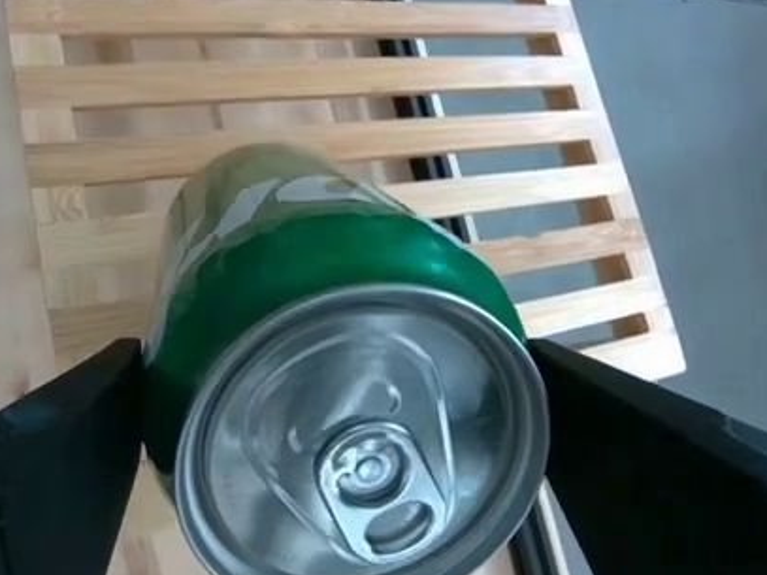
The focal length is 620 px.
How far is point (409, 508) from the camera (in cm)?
8.7
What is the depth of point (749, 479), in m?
0.061
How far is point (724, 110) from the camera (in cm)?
196.2
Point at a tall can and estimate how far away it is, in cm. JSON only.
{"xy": [347, 419], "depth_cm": 8.2}
